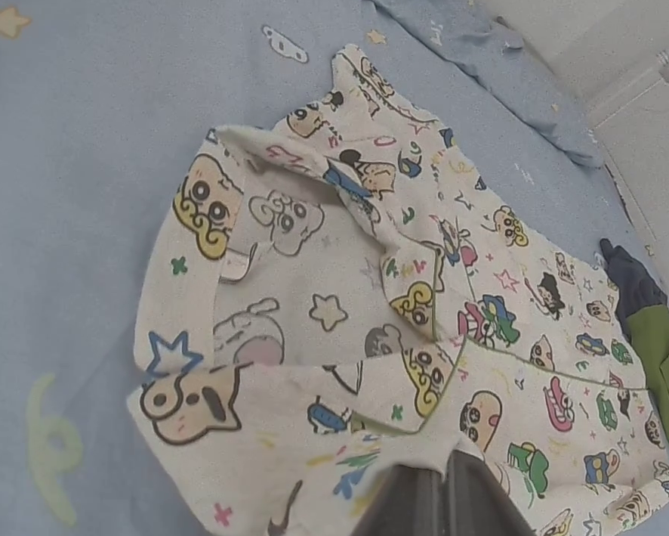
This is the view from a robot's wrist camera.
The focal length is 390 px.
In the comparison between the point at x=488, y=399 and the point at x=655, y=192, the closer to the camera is the point at x=488, y=399.
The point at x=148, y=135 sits 8.7 inches from the camera.
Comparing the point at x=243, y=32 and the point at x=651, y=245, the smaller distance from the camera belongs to the point at x=243, y=32.
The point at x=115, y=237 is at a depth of 7.3 inches.
